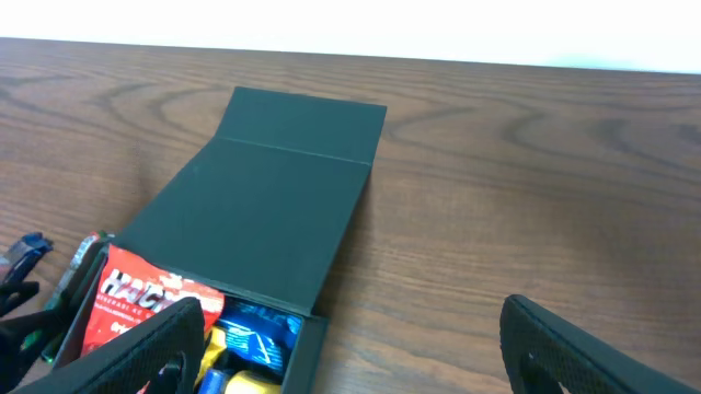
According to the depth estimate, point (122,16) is 49.9 centimetres from the camera.
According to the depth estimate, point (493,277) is 33.2 centimetres from the camera.
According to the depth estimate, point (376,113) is 41.5 centimetres from the camera.
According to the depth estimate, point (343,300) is 34.6 centimetres from the camera.
